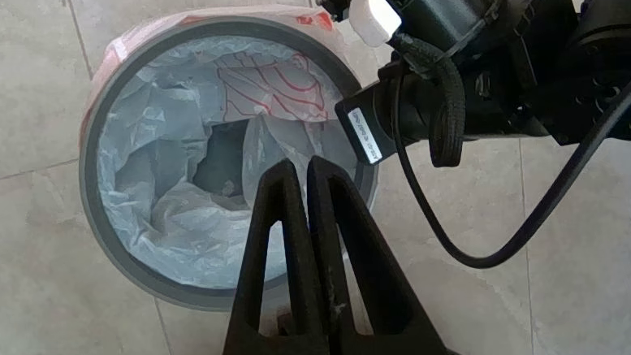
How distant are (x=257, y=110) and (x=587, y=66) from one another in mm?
332

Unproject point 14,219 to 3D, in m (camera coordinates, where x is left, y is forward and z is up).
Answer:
(0.401, 0.657, -0.056)

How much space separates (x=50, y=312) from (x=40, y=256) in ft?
0.274

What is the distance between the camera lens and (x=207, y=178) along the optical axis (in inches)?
24.31

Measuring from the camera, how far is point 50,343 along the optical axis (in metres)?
0.699

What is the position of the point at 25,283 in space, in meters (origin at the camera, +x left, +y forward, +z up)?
(0.398, 0.675, -0.145)

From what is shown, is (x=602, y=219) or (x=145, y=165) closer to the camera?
(x=145, y=165)

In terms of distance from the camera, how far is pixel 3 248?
658 mm

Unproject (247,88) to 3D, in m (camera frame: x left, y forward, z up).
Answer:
(0.068, 0.509, 0.085)

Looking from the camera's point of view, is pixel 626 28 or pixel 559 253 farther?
pixel 559 253

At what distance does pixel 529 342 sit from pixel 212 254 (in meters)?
0.718

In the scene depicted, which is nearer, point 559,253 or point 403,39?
point 403,39

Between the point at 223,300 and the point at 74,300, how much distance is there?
0.345m

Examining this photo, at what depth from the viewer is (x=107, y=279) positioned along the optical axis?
2.330ft

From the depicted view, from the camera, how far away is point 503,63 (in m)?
0.273

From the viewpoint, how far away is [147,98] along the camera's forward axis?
18.16 inches

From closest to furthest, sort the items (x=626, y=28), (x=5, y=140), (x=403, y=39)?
(x=626, y=28) < (x=403, y=39) < (x=5, y=140)

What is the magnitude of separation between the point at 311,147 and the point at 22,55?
15.54 inches

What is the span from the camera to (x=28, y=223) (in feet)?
2.174

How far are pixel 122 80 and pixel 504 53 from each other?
284mm

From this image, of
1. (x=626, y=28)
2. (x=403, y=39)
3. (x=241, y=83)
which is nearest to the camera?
(x=626, y=28)

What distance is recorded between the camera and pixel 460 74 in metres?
0.284

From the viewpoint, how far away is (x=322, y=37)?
458 millimetres
